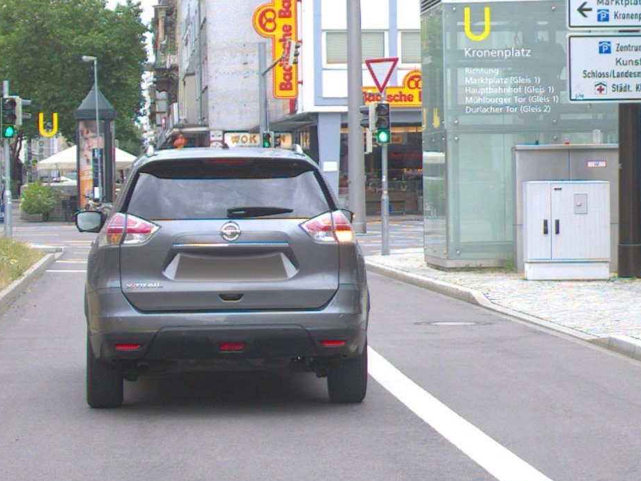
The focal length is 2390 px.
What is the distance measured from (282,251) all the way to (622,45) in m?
19.1

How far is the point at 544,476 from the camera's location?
12190 millimetres

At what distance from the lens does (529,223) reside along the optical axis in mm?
35940

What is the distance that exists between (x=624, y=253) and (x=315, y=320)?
1822 centimetres

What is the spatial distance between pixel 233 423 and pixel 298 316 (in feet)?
3.43

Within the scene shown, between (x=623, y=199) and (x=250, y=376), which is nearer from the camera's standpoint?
(x=250, y=376)

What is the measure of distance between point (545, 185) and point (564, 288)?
4.29 metres

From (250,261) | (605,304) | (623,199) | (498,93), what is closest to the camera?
(250,261)

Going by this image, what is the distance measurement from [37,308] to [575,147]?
35.4 ft

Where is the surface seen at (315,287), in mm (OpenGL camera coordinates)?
(-31, -282, -14433)

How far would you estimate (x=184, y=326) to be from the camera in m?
14.4

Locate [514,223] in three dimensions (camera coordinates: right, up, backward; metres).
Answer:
(2.93, 0.26, -35.96)

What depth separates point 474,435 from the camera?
562 inches

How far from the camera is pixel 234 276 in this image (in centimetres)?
1440

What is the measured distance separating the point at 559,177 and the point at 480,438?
69.2ft

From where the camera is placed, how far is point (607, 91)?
32.8 metres

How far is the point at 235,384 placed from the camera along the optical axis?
48.3ft

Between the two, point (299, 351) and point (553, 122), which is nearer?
point (299, 351)

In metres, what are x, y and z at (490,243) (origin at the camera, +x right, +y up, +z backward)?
(2.57, -0.05, -35.95)

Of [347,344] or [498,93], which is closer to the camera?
[347,344]

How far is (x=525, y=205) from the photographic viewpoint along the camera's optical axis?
3593cm

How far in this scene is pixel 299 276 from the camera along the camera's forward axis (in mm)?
14317

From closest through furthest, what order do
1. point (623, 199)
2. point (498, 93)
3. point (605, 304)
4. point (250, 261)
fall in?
point (250, 261), point (605, 304), point (623, 199), point (498, 93)
